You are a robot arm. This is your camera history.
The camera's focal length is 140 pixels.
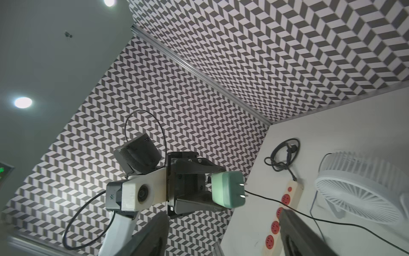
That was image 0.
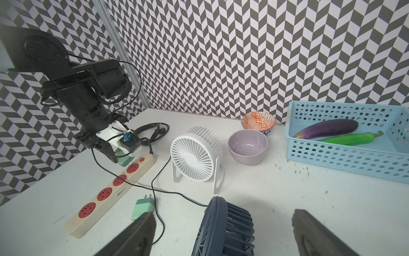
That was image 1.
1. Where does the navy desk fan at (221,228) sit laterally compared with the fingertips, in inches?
Right 0.3 inches
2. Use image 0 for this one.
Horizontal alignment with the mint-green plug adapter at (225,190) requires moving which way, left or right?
Right
